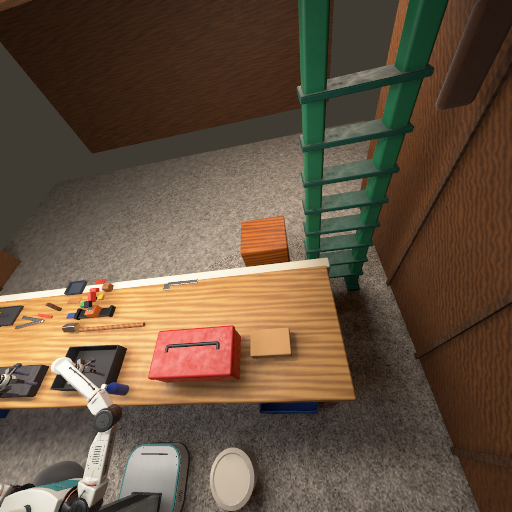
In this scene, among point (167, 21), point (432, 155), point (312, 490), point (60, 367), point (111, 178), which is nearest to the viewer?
point (60, 367)

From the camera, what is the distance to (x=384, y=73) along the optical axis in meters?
1.145

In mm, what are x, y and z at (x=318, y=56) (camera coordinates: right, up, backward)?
(288, 918, -1057)

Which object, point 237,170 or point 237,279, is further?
point 237,170

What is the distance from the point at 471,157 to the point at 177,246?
3.524 metres

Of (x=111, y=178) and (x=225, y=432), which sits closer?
(x=225, y=432)

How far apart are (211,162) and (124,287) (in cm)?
367.8

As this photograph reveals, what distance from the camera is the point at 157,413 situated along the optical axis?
7.848 feet

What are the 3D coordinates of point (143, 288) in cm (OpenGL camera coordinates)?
(-106.8, -30.9, -218.1)

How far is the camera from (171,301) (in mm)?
2034

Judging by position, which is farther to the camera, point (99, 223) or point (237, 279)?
point (99, 223)

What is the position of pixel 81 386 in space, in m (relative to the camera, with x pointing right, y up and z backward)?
(-0.937, -0.700, -1.232)

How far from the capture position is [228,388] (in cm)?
154.4

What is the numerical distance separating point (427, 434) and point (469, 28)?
104.32 inches

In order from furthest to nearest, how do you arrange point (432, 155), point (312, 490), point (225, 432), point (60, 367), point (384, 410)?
point (225, 432)
point (384, 410)
point (312, 490)
point (432, 155)
point (60, 367)

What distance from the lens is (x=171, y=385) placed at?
5.336ft

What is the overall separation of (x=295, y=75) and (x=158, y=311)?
18.950 feet

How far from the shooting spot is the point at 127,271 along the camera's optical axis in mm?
3646

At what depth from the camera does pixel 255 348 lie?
62.26 inches

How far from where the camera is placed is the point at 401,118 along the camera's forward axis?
1.277m

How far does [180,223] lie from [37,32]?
4892 mm

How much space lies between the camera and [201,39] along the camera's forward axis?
15.243 feet

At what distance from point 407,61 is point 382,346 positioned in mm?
2301
